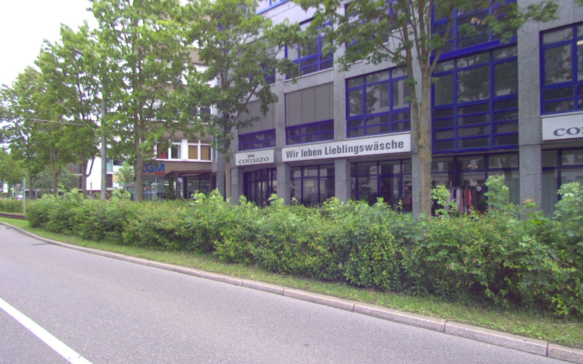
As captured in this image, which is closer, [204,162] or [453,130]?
[453,130]

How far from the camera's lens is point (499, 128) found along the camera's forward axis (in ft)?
45.1

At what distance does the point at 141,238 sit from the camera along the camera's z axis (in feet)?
30.2

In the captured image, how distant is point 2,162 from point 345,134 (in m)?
73.3

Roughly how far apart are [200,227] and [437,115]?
11.2 m

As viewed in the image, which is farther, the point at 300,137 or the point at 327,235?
the point at 300,137

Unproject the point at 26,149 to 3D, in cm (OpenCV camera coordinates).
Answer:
(-2600, -307, 3527)

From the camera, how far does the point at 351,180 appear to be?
17.5 metres

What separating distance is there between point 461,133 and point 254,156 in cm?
1072

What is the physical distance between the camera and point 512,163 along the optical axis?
1556 cm

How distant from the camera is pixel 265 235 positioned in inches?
268

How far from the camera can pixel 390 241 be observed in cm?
527

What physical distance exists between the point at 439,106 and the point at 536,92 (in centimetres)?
336

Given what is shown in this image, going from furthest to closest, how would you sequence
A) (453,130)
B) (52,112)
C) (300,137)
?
(52,112)
(300,137)
(453,130)

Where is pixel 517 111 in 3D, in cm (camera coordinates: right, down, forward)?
(813, -244, 1340)

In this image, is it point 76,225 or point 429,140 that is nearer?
point 429,140

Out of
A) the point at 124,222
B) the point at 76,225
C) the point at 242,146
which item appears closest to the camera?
the point at 124,222

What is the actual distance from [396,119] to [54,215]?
1424cm

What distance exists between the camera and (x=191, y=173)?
2688 cm

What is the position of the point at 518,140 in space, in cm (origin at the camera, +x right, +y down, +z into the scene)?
(814, -144, 1339)

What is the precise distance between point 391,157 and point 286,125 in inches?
224

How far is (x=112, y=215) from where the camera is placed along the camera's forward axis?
35.2 ft

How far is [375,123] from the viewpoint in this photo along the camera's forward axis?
53.7 ft
